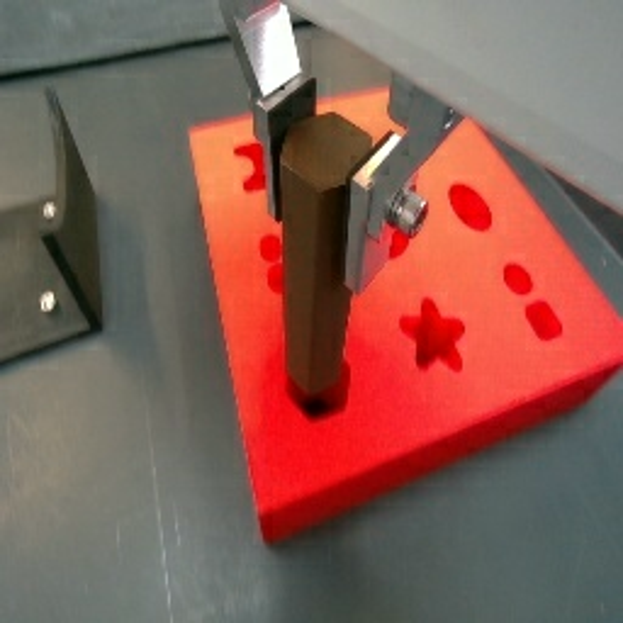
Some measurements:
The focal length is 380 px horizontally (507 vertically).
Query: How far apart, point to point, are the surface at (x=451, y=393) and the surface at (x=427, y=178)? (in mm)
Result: 133
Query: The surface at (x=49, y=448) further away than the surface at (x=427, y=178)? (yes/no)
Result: No.
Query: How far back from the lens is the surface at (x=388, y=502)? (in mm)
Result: 223
